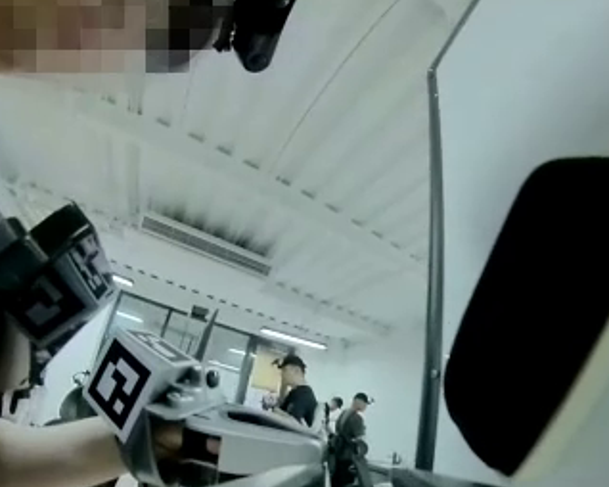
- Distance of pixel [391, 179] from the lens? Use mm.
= 2191
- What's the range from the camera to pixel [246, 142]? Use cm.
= 224.8
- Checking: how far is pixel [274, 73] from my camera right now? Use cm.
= 175.1
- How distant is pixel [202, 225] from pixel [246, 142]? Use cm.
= 134.1
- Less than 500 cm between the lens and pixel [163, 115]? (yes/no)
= Yes
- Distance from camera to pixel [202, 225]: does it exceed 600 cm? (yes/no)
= No
